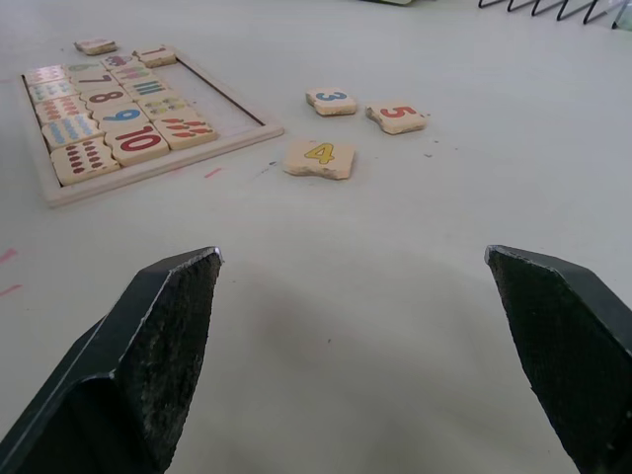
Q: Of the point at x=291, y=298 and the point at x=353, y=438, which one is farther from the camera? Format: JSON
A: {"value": "point at x=291, y=298"}
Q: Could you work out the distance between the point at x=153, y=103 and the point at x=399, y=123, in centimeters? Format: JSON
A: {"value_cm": 15.9}
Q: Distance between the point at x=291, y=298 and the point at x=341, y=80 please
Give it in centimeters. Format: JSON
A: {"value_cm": 20.7}
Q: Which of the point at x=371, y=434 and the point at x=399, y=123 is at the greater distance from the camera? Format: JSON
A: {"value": "point at x=399, y=123"}
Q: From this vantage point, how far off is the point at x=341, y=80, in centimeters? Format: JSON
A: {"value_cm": 28.8}
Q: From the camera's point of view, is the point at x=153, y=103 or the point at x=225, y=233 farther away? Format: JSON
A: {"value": "point at x=153, y=103"}
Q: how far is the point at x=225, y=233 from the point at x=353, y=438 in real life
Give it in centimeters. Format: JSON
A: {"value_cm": 9.6}
